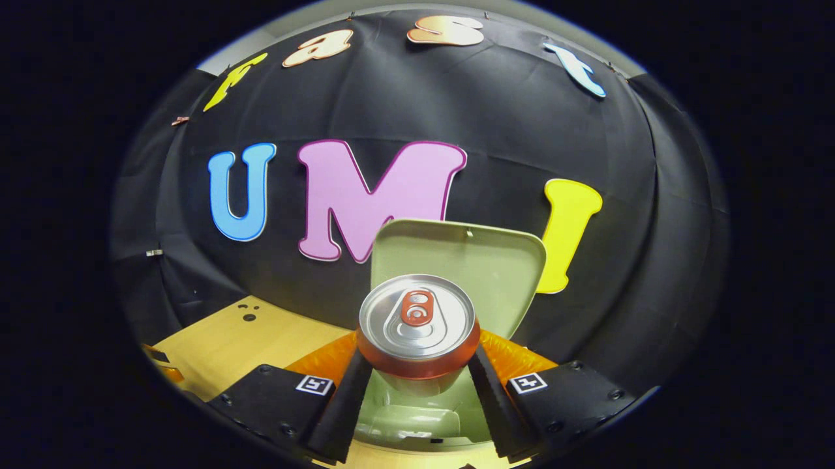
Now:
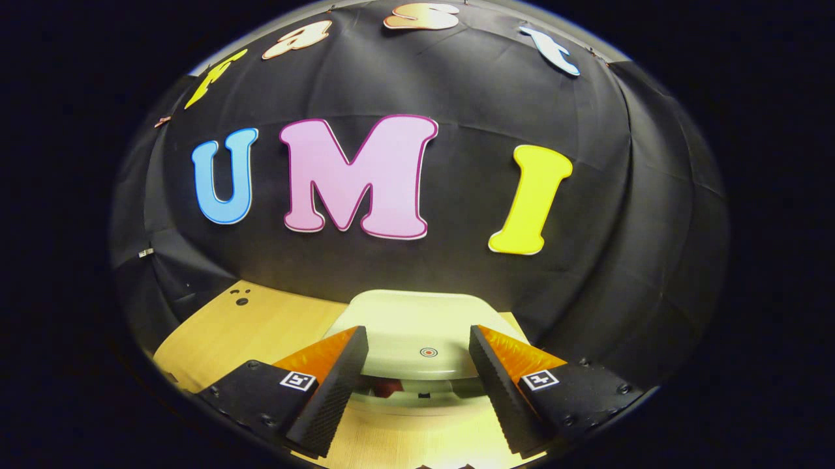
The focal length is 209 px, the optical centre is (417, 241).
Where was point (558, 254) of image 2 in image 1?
[579, 291]
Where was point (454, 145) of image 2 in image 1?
[482, 177]
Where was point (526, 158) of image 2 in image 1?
[556, 193]
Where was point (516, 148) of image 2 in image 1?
[548, 183]
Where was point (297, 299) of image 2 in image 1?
[306, 322]
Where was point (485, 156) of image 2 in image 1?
[515, 190]
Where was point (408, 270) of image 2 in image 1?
hidden
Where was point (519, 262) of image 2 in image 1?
[540, 300]
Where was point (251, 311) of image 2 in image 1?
[258, 328]
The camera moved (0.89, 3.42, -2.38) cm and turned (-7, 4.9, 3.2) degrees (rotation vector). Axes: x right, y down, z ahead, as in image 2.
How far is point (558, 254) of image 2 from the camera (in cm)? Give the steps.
Same point in image 1: (579, 291)
Lens distortion: too large to triangulate
Estimated depth ≈ 48.9 cm
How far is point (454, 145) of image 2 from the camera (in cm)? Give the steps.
Same point in image 1: (482, 177)
Lens distortion: too large to triangulate
Estimated depth ≈ 37.5 cm
